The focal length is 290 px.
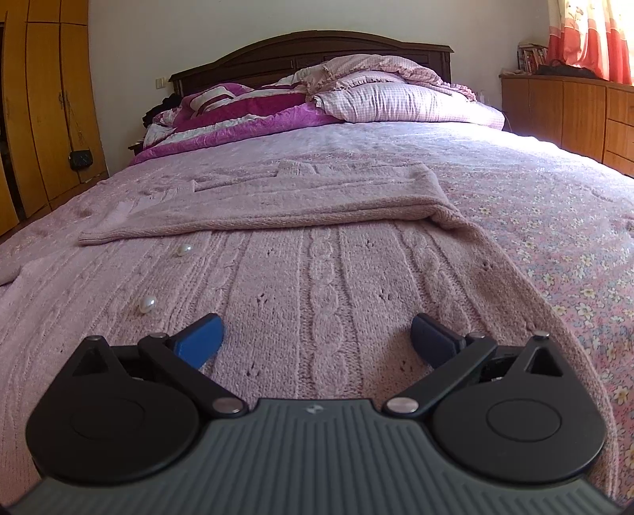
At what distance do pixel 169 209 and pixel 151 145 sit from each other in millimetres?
1856

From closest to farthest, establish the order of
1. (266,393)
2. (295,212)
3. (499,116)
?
(266,393)
(295,212)
(499,116)

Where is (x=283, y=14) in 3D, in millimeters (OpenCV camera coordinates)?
(-250, -1741, 1722)

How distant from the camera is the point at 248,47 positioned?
71.36 inches

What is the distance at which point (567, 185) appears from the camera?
1.037 feet

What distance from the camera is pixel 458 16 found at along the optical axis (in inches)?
63.60

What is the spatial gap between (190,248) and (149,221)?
10.2cm

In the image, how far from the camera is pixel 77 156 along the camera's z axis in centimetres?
186.3

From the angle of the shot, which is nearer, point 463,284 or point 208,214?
point 463,284

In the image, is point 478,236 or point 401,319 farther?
point 478,236

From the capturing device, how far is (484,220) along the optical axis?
0.235 meters

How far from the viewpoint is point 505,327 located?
0.122 meters

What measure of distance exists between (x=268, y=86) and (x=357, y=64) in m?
0.700

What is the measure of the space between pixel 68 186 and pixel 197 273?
8.672ft

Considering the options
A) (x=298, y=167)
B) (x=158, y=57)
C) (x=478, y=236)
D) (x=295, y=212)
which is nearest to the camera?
(x=478, y=236)

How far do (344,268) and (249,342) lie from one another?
0.079m

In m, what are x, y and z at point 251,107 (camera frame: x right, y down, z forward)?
(-0.386, -0.824, 1.595)

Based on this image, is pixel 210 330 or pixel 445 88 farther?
pixel 445 88

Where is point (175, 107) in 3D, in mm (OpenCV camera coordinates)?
(-1063, -1051, 1886)

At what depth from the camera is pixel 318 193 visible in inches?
11.61

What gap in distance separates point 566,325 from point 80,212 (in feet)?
2.500

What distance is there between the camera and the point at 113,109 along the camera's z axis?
2.078 m

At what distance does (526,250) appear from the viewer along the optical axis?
0.597 feet
